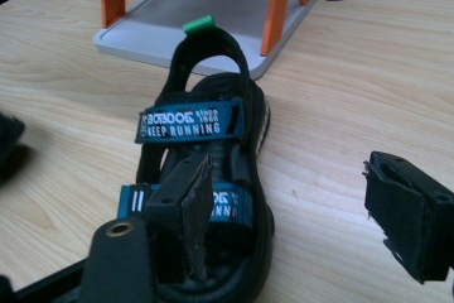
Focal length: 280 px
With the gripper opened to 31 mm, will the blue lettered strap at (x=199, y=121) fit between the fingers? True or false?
true

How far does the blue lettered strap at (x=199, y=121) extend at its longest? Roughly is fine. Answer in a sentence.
Taking its longest dimension, the blue lettered strap at (x=199, y=121) measures about 58 mm.

